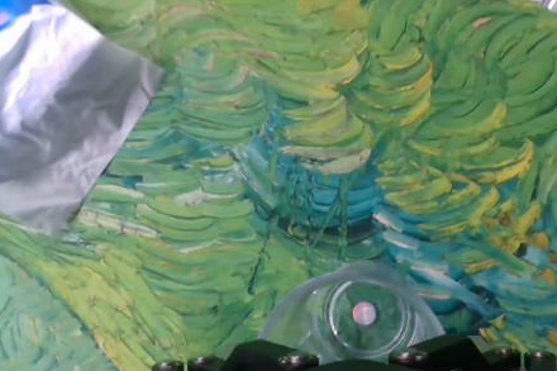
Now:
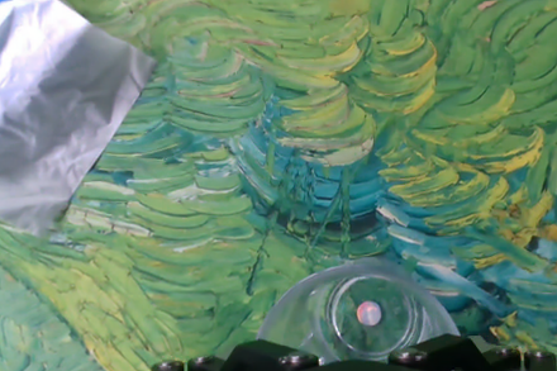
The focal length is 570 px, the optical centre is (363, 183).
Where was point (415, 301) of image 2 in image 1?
[408, 304]
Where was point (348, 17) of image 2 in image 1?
[349, 31]
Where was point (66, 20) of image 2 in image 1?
[81, 34]
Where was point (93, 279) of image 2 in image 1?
[103, 277]
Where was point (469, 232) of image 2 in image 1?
[460, 238]
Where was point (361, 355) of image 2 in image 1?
[356, 353]
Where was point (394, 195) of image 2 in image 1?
[390, 202]
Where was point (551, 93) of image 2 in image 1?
[541, 107]
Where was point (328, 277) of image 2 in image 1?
[327, 281]
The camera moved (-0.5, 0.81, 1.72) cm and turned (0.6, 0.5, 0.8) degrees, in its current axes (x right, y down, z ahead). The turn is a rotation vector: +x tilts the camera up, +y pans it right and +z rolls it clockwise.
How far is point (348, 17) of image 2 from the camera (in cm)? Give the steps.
In image 1: (349, 31)
Lens distortion: small
Without the rotation = (349, 31) rotated by (-0.6, -0.5, -0.8) degrees = (342, 38)
Parallax in y = 38 - 17 = 21 px
Pixels from centre = 38 - 183 = -145 px
Depth = (focal length * move down - pixels from centre * move ahead) / parallax = (570 * 0.81 - (-145) * 1.72) / 21 = (461.7 - (-249.4)) / 21 = 711.1 / 21 = 33.9 cm
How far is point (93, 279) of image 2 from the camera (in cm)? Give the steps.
In image 1: (103, 277)
Lens distortion: small
Without the rotation = (103, 277) rotated by (-0.6, -0.5, -0.8) degrees = (98, 287)
Parallax in y = 287 - 279 = 8 px, too small to triangulate
Depth ~ 34.9 cm
